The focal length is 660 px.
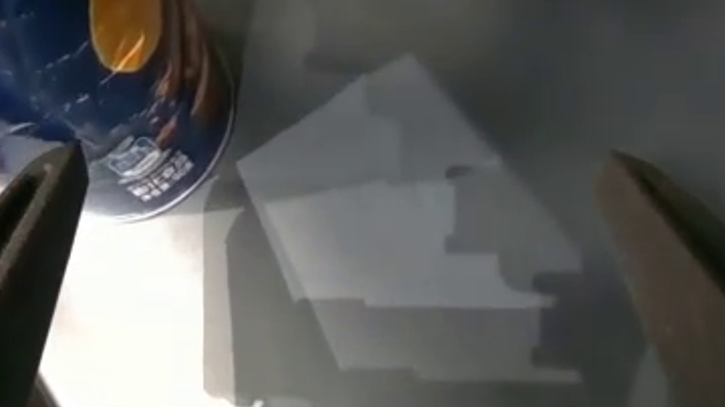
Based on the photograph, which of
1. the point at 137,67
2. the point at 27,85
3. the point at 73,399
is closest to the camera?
the point at 27,85

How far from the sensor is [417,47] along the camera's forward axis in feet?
0.700

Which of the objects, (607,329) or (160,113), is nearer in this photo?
(160,113)

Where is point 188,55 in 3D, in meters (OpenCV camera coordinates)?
(-0.039, -0.033, 0.145)

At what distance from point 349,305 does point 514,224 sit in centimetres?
5.5

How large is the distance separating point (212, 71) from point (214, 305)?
0.068m

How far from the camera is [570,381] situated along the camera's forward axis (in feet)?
0.633

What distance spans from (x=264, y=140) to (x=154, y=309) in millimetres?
61

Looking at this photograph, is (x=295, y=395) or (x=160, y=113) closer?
(x=160, y=113)

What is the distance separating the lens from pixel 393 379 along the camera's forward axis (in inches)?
7.47

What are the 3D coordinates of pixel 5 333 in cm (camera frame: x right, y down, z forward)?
(-4.8, 1.7, 8.4)

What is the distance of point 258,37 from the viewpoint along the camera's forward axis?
0.212 metres

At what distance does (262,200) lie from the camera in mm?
199

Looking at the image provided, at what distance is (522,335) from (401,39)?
9.8cm

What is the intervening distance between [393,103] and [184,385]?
0.348ft

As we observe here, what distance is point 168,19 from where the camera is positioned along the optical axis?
125 mm

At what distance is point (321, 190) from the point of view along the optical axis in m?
0.201

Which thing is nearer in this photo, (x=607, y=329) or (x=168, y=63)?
(x=168, y=63)

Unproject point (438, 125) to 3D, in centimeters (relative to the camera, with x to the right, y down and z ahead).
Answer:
(2.3, -2.4, 20.8)

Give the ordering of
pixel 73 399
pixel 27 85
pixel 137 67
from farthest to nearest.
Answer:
1. pixel 73 399
2. pixel 137 67
3. pixel 27 85

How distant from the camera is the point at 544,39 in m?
0.216

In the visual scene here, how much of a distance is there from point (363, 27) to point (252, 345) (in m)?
0.106

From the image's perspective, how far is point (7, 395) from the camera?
84 millimetres
